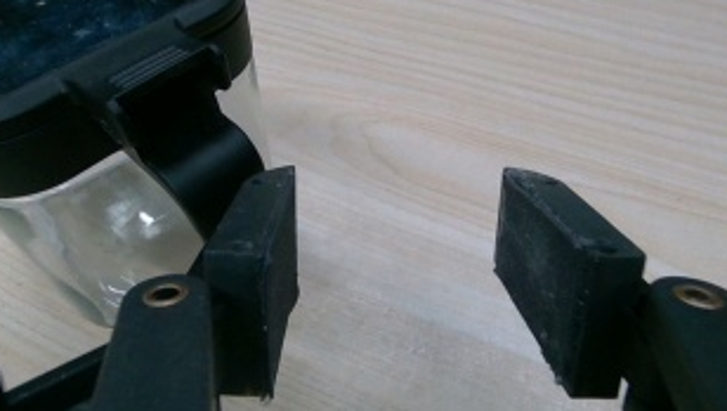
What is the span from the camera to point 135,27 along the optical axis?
0.101 m

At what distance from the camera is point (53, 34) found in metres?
0.100

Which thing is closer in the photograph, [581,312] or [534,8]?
[581,312]

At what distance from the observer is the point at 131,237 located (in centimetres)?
12.2

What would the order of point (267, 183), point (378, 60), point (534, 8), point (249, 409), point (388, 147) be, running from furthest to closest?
point (534, 8) → point (378, 60) → point (388, 147) → point (249, 409) → point (267, 183)

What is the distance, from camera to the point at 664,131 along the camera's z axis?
0.690 ft

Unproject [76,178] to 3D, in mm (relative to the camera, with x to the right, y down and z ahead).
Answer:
(-60, -6, 105)

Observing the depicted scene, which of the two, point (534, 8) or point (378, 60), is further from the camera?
point (534, 8)

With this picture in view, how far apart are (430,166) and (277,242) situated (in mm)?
128

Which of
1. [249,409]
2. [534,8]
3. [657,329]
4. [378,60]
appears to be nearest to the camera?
[657,329]

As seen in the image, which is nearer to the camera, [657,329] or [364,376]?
[657,329]

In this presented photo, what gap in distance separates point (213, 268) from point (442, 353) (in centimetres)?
10.0

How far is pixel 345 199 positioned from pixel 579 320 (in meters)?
0.119

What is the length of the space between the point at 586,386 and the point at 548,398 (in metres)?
0.076

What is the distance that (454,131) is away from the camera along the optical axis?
208 mm

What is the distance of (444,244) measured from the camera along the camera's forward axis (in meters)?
0.174

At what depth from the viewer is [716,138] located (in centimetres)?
20.8

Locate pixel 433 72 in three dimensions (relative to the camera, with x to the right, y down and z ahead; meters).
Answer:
(0.031, -0.061, 0.230)

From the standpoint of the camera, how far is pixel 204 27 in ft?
0.344

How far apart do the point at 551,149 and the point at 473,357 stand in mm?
93

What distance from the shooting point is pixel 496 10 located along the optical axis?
26.2 cm

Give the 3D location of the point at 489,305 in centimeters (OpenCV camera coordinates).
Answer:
(3.9, 3.1, 16.1)

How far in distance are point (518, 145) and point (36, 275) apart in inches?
6.99
